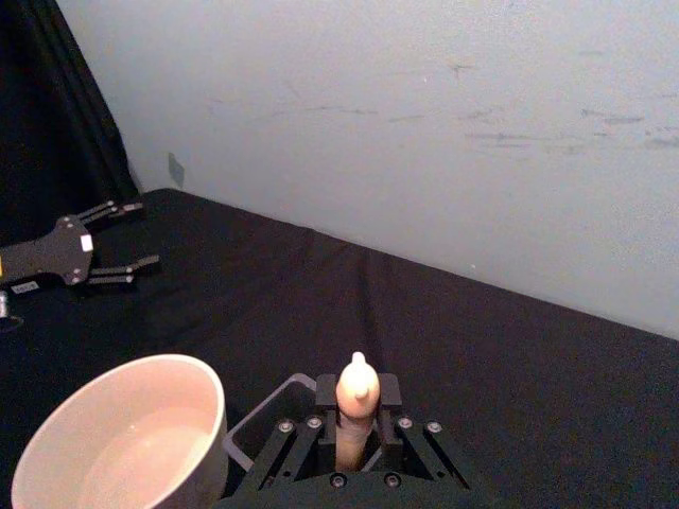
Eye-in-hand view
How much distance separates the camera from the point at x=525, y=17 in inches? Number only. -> 12.2
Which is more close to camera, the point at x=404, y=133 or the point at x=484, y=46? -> point at x=484, y=46
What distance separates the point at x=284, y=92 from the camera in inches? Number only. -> 20.4
